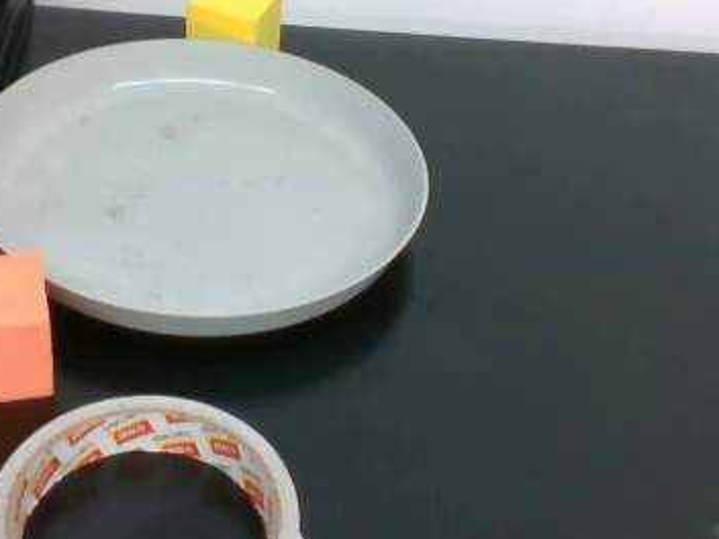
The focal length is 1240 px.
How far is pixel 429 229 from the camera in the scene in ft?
1.856

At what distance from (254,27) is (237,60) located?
0.073 ft

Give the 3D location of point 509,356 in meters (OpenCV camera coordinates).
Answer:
(0.061, 0.036, 0.510)

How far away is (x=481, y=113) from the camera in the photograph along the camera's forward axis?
0.647 metres

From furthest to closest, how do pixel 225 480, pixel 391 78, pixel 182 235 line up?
pixel 391 78
pixel 182 235
pixel 225 480

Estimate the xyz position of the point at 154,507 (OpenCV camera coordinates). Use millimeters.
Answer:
(-70, 81, 419)

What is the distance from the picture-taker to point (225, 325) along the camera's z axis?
0.472 meters

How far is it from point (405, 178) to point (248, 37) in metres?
0.130

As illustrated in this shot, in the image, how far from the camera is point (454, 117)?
64.1 centimetres

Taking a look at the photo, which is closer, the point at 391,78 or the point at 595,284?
the point at 595,284

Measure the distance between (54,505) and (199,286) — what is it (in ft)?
0.411

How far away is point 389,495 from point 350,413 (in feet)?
0.131

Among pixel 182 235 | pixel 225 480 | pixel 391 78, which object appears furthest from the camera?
pixel 391 78

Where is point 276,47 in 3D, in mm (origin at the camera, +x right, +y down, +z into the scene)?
(-45, -120, 668)

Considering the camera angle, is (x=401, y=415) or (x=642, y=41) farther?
(x=642, y=41)

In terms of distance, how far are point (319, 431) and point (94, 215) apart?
0.148 m

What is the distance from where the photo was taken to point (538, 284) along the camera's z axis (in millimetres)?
548

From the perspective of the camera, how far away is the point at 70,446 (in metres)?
0.420

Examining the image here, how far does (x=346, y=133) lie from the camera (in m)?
0.603

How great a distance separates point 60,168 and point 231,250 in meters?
0.092

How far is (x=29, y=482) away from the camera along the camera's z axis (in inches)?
15.89

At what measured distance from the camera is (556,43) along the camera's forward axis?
0.722 meters
